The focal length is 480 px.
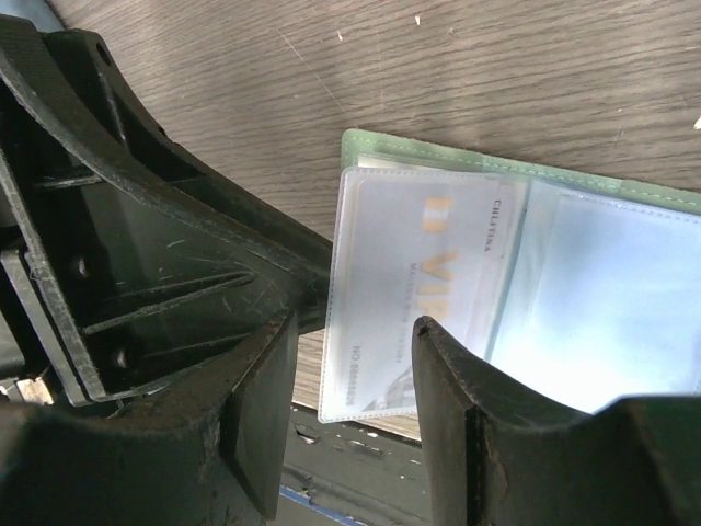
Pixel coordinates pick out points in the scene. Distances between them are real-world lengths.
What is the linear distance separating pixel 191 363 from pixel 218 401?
7.1 cm

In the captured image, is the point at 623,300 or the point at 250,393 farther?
the point at 623,300

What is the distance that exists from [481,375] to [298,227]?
4.08 inches

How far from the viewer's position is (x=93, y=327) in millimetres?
128

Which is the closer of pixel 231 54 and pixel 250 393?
pixel 250 393

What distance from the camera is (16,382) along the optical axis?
125 mm

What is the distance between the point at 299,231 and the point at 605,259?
103 millimetres

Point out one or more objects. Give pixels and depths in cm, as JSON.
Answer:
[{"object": "card", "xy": [402, 275], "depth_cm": 15.2}]

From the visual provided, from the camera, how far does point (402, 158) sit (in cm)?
17.8

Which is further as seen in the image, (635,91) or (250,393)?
(635,91)

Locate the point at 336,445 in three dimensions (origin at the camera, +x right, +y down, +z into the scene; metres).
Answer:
(-0.007, 0.096, 0.247)

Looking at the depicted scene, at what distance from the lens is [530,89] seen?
5.89 inches

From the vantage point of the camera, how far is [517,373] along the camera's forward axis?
16.7cm

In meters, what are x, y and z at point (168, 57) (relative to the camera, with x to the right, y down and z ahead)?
(-0.096, -0.109, 0.252)

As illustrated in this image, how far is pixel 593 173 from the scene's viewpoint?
14.4 cm

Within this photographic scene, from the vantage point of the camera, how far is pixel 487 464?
6.0 centimetres

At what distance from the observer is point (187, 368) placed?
14.2 cm

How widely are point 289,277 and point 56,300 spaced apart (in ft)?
0.204
